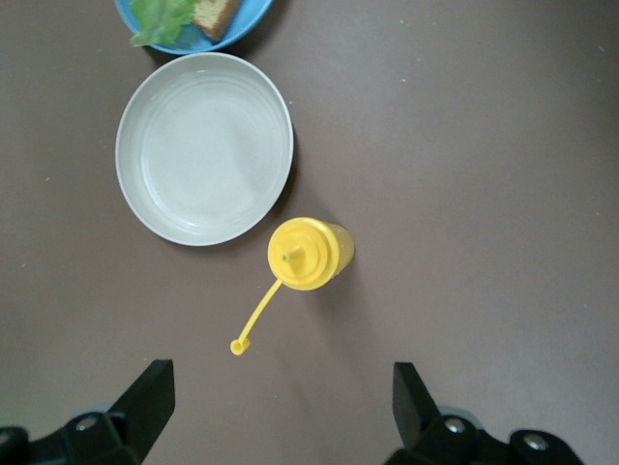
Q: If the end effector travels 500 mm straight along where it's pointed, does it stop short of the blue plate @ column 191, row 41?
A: nope
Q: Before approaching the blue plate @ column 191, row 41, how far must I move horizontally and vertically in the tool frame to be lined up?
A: 11.7 cm to the left, 23.9 cm up
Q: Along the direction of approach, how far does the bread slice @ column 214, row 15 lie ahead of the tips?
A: 25.2 cm
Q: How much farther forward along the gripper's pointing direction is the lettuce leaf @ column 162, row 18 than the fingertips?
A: 26.5 cm
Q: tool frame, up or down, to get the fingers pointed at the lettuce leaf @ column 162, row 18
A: up
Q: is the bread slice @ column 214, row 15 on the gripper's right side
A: nope
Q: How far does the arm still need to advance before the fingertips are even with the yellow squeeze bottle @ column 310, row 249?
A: 6.8 cm
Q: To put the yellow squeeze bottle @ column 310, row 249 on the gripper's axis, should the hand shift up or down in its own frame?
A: up
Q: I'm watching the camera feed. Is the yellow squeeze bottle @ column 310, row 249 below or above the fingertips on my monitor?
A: above
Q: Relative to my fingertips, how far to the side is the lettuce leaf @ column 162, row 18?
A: 14.7 cm to the left
